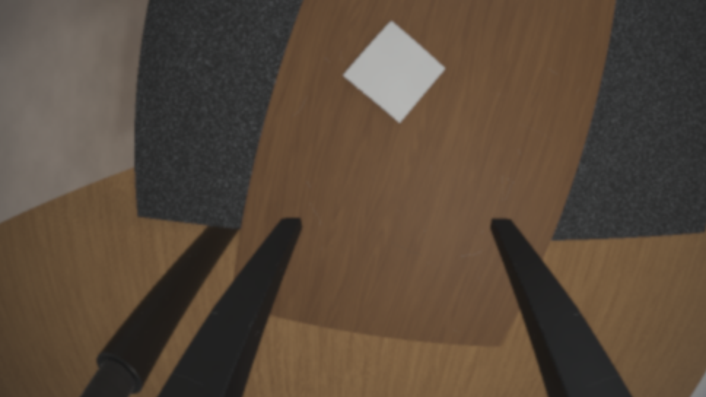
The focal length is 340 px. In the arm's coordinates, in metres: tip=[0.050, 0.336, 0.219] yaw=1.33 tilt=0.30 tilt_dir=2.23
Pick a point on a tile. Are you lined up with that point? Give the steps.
Tile: pixel (394, 72)
Going straight down, the gripper lands at: (354, 148)
Gap right in the image: about 0.045 m
Gap up in the image: about 0.082 m
Image right, in the arm's axes = (cos(yaw), sin(yaw)) = (cos(1.33), sin(1.33)) = (0.238, 0.971)
Image up, in the arm's axes = (-sin(yaw), cos(yaw)) = (-0.971, 0.238)
Move = gap right * image right + gap up * image up = 0.045 * (0.238, 0.971) + 0.082 * (-0.971, 0.238) = (-0.069, 0.063) m
Goal = tip + move = (0.050, 0.336) + (-0.069, 0.063) = (-0.019, 0.399) m
Length of the move = sqrt((-0.069)^2 + 0.063^2) = 0.093 m
Lined up (within 0.02 m)? 0.093 >= 0.02, so no
